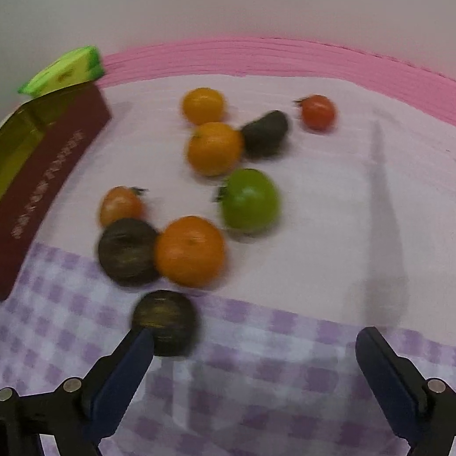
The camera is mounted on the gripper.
In standard image coordinates, is the x value of the cloth at pixel column 419, row 230 less than half the image width?
[a] no
[b] yes
[a]
Looking from the camera, on which side of the green tomato at pixel column 249, row 198 would you fail to find the dark fruit at pixel column 168, row 313, left or right?
[a] left
[b] right
[b]
The arm must reach the dark fruit at pixel column 168, row 313, starting from the green tomato at pixel column 249, row 198; which direction across the image is that, right or left?
[a] left
[b] right
[a]
